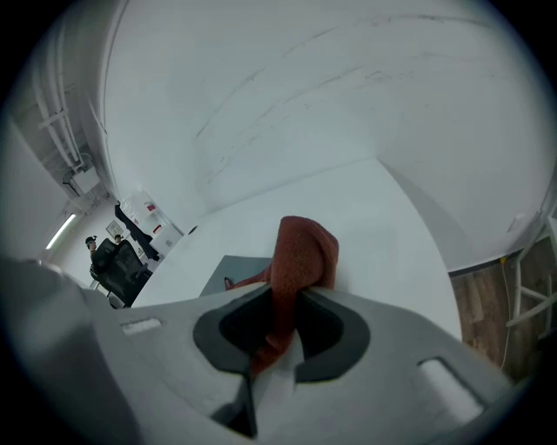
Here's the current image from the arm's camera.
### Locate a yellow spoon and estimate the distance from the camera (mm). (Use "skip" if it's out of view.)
skip

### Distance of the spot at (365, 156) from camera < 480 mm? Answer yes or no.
yes

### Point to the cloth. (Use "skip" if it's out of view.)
(296, 260)

